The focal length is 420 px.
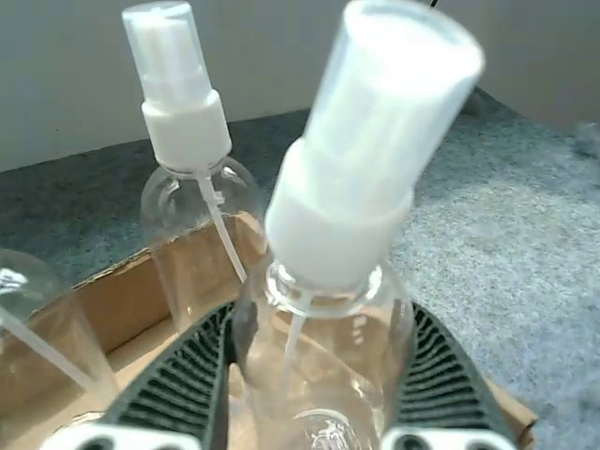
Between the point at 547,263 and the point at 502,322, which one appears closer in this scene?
the point at 502,322

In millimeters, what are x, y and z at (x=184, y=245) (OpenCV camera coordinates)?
(-43, 7, 144)

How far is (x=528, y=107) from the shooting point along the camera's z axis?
56.9 centimetres

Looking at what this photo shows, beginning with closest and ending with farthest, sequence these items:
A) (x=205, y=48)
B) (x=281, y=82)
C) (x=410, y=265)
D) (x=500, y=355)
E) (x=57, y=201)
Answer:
(x=500, y=355)
(x=410, y=265)
(x=57, y=201)
(x=205, y=48)
(x=281, y=82)

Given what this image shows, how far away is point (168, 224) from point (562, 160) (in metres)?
0.321

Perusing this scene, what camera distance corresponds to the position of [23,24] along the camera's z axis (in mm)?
269

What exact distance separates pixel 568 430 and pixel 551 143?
26.1 centimetres

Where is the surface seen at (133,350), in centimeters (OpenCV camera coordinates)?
(-8.2, 5.8, 19.6)

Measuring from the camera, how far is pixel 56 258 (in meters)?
0.244

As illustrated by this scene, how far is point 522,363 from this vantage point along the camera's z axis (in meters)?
0.195

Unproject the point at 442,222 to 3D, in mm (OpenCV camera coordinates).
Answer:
(85, -2, 274)

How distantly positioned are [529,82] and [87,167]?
52.0cm

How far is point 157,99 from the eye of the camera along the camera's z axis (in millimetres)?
115

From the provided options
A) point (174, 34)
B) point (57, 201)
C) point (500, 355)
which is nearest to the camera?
point (174, 34)

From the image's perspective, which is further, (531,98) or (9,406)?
(531,98)

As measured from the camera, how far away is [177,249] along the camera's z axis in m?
0.145

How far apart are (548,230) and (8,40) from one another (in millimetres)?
367

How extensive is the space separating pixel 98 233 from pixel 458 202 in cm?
23.5

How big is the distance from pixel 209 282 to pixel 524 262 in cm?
18.6

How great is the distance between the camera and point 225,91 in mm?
357

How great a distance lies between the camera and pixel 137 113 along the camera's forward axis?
0.334 meters

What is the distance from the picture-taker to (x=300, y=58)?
14.64 inches

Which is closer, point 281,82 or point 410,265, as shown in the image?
point 410,265
